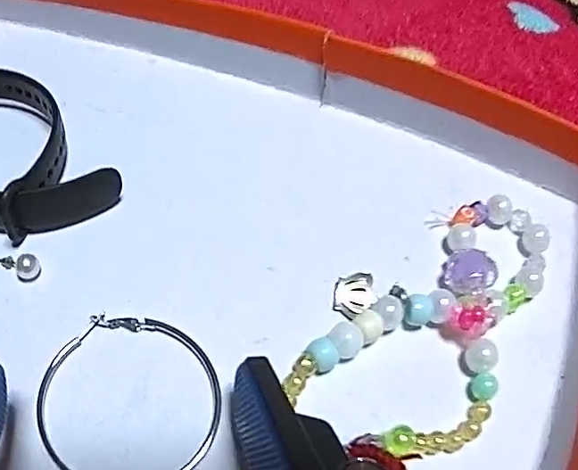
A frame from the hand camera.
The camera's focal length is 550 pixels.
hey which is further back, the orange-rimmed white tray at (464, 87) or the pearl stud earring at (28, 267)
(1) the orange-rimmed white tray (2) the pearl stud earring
(1) the orange-rimmed white tray
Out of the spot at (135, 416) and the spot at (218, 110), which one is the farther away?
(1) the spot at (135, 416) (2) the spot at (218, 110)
(2) the spot at (218, 110)
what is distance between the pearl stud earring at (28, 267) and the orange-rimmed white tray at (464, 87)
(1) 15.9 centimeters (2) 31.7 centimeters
(1) 15.9 centimeters
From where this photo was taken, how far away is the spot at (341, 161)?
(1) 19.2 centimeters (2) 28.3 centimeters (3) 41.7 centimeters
(1) 19.2 centimeters
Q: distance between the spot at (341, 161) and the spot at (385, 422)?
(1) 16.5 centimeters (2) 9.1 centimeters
(2) 9.1 centimeters
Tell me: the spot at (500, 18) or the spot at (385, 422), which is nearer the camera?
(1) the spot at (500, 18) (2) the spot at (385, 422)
(2) the spot at (385, 422)
